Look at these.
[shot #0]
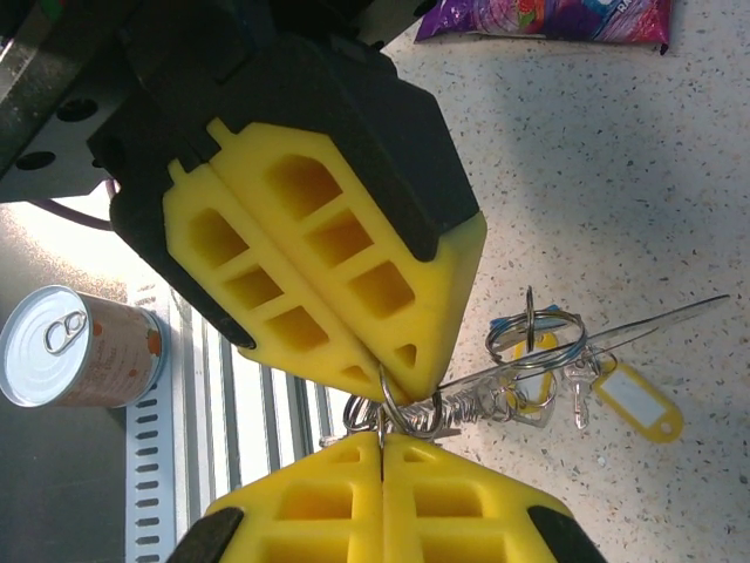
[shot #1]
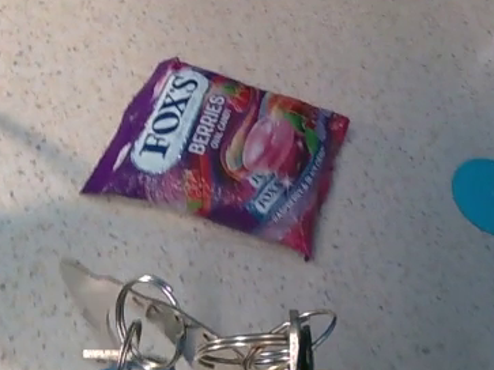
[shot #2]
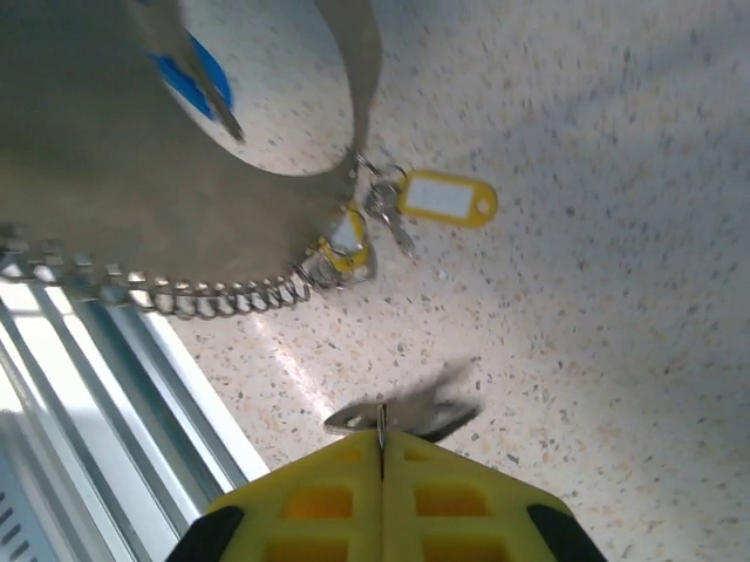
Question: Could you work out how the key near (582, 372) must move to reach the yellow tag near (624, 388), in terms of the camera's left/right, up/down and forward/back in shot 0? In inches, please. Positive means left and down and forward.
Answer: -0.8, +0.3, -0.3

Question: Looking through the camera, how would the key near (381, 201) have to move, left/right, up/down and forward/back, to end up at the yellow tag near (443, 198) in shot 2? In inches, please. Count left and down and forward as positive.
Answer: -1.2, +0.0, -0.3

